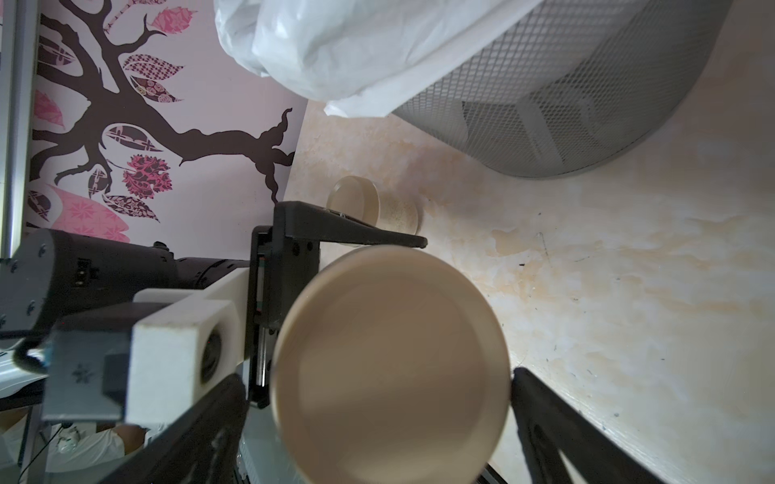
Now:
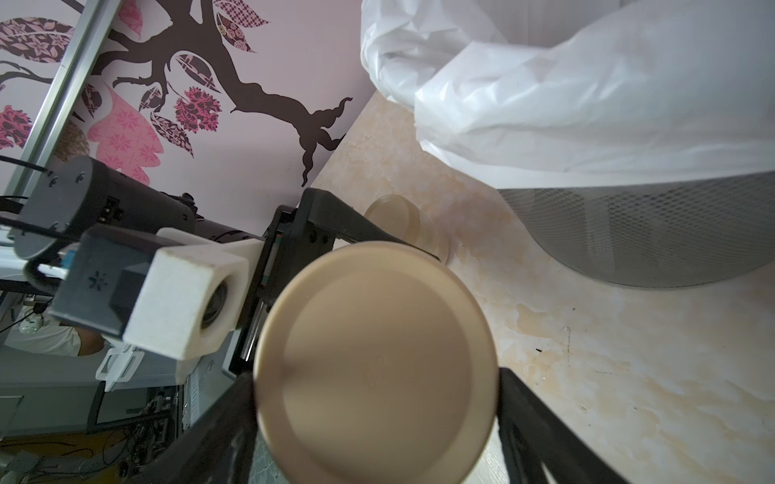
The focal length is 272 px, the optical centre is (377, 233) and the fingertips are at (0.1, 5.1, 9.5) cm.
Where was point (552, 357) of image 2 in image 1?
[535, 266]
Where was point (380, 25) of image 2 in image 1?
[224, 10]
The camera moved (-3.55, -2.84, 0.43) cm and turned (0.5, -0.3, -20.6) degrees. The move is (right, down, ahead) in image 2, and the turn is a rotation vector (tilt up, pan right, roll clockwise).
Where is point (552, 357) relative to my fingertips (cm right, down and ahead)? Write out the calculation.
In image 1: (535, 266)
Lens distortion: small
Without the rotation = (535, 266) rotated by (-0.5, 0.3, 20.6) degrees = (515, 322)
Disparity in x = 515 − 552 = -37 px
Pixels from centre = 515 − 377 = 138 px
Depth = (focal length × move right − pixels from centre × move ahead) / disparity = (272 × (-3.55) − 138 × 0.43) / (-37) = (-965.6 − 59.34) / (-37) = -1024.94 / (-37) = 27.7 cm
Right of the camera ≈ 17.9 cm
Down from the camera ≈ 12.0 cm
From the fingertips = (right, down, depth) − fingertips = (17.9, 12.0, 27.7) − (0.1, 5.1, 9.5) = (17.8, 6.9, 18.2) cm
Between the fingers? no
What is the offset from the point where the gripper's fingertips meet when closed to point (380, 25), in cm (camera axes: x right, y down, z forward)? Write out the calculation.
In image 1: (224, 10)
Lens distortion: small, but non-square pixels can throw off triangulation
Estimated depth ≈ 13.0 cm
Right of the camera ≈ 0.1 cm
Down from the camera ≈ -9.3 cm
From the fingertips = (right, down, depth) − fingertips = (0.1, -9.3, 13.0) − (0.1, 5.1, 9.5) = (0.0, -14.4, 3.5) cm
Between the fingers? no
